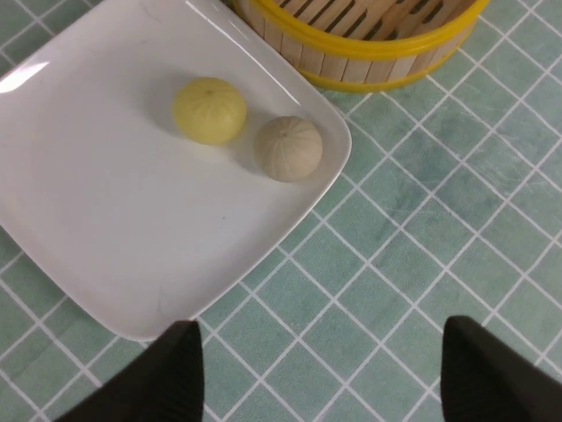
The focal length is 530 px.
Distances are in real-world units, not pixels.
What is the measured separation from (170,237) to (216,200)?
4.5cm

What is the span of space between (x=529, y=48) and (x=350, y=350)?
314 mm

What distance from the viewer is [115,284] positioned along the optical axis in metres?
0.392

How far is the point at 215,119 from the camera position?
0.393 metres

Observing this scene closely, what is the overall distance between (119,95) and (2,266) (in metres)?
0.158

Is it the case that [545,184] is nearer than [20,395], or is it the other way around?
[20,395]

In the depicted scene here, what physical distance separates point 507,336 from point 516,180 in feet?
0.422

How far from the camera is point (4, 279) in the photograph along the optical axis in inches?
15.53

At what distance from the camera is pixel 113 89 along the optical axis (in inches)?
17.10

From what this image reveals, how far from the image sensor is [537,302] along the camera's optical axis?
1.343 feet

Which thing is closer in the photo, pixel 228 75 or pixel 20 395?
pixel 20 395

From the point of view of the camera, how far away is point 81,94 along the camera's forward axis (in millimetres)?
432

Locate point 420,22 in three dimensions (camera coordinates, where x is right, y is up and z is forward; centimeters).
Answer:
(11.7, 15.9, 45.0)

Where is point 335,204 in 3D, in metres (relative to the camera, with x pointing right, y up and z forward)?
(0.044, 0.005, 0.421)

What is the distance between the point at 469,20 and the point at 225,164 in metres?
0.219

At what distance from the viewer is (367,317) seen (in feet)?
1.302

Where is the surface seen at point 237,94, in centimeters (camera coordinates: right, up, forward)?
(-3.3, 8.9, 40.9)

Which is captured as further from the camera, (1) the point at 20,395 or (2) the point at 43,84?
(2) the point at 43,84

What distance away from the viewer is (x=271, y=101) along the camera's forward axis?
1.432 feet

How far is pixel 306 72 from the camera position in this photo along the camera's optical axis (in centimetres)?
44.1

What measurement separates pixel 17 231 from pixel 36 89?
0.118 m
